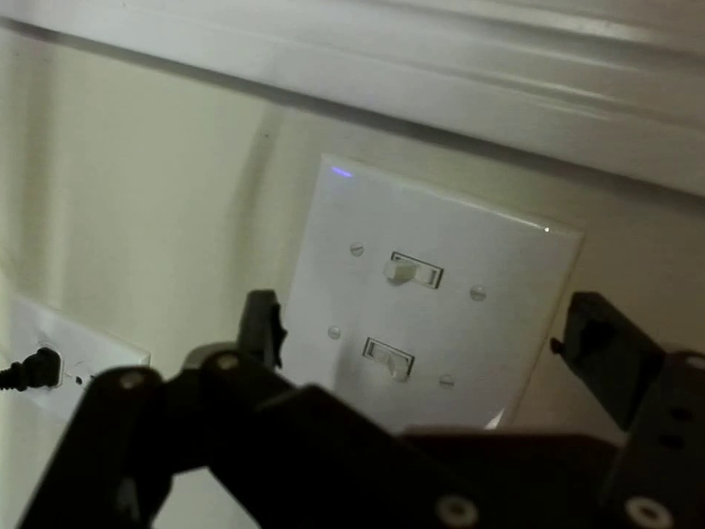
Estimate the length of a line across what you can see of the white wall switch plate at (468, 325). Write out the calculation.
Real span: about 12.3 cm
Edge pixels: (295, 272), (541, 346)
Span in pixels = sqrt((541 - 295)^2 + (346 - 272)^2) = 257 px
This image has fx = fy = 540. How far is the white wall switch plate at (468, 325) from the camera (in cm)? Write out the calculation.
Depth = focal length * real span / span in pixels = 540 * 12.3 / 257 = 25.8 cm
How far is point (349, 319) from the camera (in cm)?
27.2
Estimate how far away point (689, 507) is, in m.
0.070
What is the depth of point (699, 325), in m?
0.209
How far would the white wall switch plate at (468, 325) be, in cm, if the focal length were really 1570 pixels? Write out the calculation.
Depth = focal length * real span / span in pixels = 1570 * 12.3 / 257 = 75.1 cm
